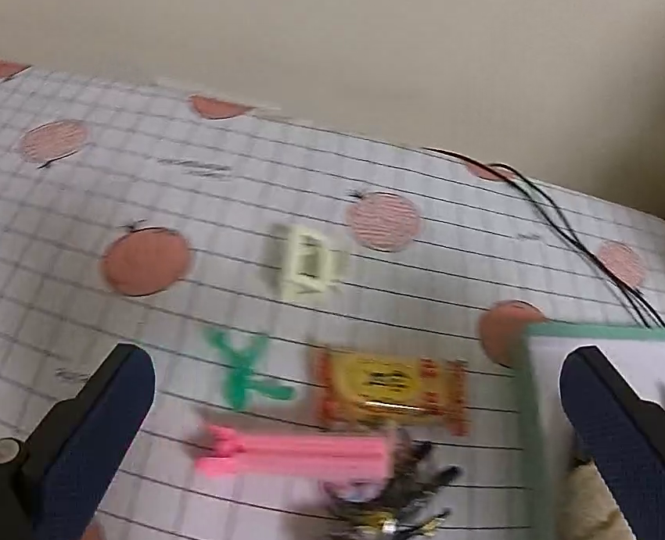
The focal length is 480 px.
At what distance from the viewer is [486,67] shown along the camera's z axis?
0.462 meters

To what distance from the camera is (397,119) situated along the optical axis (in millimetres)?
532

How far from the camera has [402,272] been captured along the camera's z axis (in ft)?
1.239

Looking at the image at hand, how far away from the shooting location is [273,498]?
10.21 inches

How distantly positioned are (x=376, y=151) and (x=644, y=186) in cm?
38.8

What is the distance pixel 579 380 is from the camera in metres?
0.095

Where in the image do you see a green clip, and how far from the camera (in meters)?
(244, 366), 0.307 meters

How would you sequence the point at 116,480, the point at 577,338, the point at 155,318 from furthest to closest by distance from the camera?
the point at 577,338, the point at 155,318, the point at 116,480

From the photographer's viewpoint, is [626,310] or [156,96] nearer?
[626,310]

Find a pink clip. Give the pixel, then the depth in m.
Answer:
[295,452], 0.241 m

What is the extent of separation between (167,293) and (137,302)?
0.023 m

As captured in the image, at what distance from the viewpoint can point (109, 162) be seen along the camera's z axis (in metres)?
0.388

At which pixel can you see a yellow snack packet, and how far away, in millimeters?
(393, 391), 288 millimeters

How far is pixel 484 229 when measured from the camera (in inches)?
16.66

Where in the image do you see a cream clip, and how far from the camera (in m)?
[306, 262], 0.338 m

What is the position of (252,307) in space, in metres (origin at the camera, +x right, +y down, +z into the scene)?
(-0.056, 0.027, 0.335)

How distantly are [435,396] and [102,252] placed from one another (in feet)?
0.846

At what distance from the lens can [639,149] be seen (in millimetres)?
503

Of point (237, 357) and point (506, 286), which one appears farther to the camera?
point (506, 286)

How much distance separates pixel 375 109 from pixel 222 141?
19.0 cm

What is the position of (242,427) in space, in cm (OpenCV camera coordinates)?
(-5.6, 9.8, 28.3)
